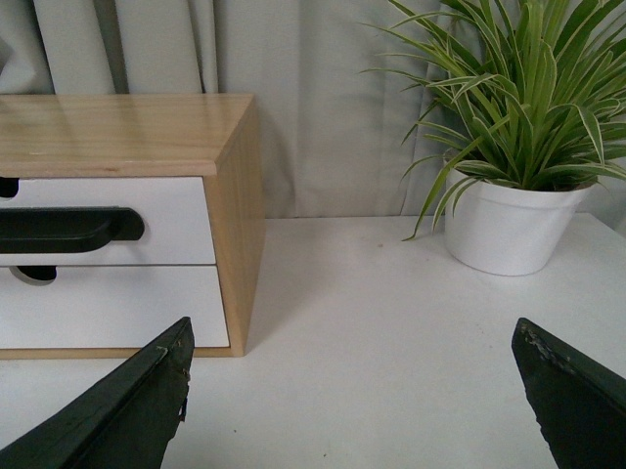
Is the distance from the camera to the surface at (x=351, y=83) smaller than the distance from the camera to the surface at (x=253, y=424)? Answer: No.
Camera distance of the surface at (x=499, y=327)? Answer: 42.5 cm.
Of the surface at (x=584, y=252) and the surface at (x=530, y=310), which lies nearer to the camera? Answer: The surface at (x=530, y=310).
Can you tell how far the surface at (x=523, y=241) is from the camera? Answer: 47.1 cm.
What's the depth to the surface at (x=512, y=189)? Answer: 43.0 cm.
